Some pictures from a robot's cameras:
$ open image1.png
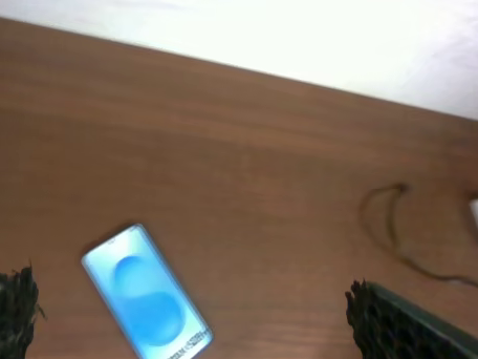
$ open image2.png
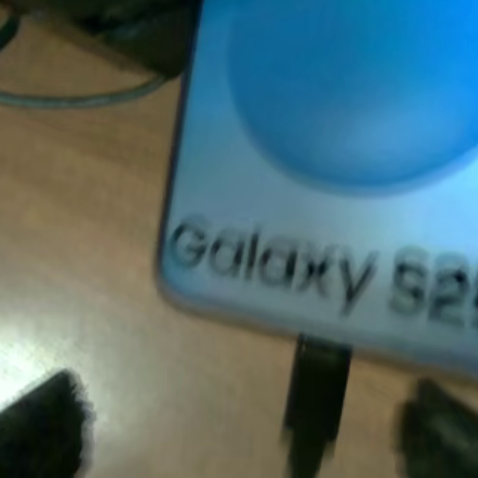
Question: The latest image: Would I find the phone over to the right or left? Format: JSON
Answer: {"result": "right"}

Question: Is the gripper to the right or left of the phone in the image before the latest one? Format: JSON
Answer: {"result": "right"}

